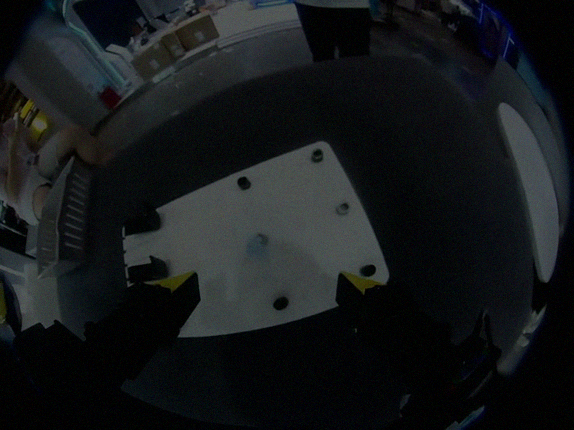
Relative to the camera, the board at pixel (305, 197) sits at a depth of 0.177 m.
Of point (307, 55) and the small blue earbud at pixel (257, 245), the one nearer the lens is the small blue earbud at pixel (257, 245).
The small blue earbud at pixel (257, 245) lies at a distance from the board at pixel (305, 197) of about 0.062 m.
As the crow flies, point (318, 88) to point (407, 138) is 0.143 m.
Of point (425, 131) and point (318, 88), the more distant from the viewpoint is point (318, 88).
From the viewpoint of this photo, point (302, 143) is 0.204 m away.
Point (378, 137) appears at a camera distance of 0.189 m.
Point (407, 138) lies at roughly 0.182 m from the camera.
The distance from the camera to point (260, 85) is 0.255 m.
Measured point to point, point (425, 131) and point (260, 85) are 0.254 m apart.
